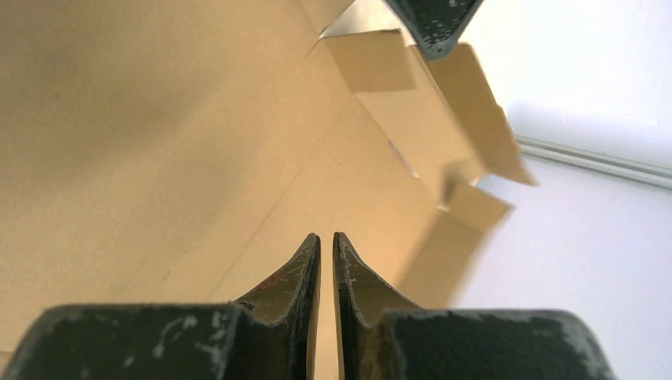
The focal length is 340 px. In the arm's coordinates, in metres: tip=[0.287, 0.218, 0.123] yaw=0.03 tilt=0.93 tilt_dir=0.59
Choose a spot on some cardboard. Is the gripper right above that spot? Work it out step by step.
Cardboard: pixel (201, 124)
Where the gripper would land: (199, 177)
Offset right in the image ≈ 0.006 m
Offset up in the image ≈ 0.033 m
Image right, in the arm's axes = (cos(yaw), sin(yaw)) = (cos(0.03), sin(0.03)) = (1.000, 0.030)
Image up, in the arm's axes = (-sin(yaw), cos(yaw)) = (-0.030, 1.000)
Move = offset right * image right + offset up * image up = 0.006 * (1.000, 0.030) + 0.033 * (-0.030, 1.000) = (0.005, 0.033) m
Target = tip + move = (0.287, 0.218) + (0.005, 0.033) = (0.292, 0.251) m
Length of the move = sqrt(0.005^2 + 0.033^2) = 0.033 m
Lined up (within 0.02 m)? 0.033 >= 0.02, so no
